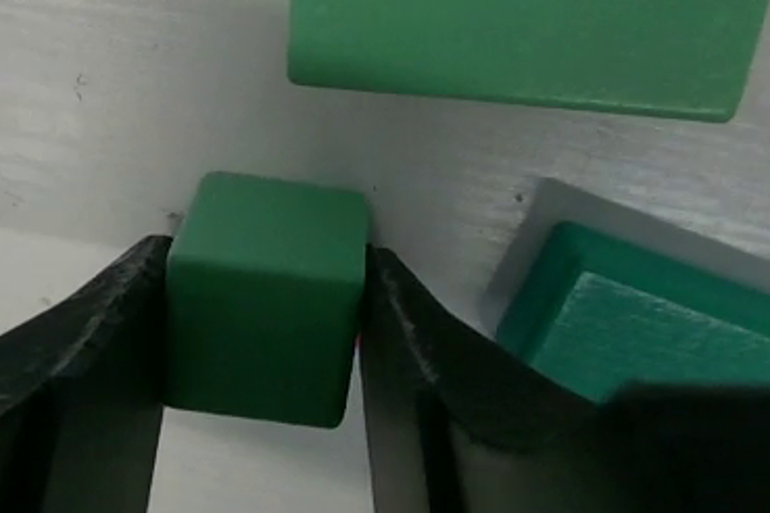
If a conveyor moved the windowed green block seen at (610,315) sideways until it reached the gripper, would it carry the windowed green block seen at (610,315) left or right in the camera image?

left

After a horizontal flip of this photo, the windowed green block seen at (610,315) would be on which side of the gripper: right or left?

left

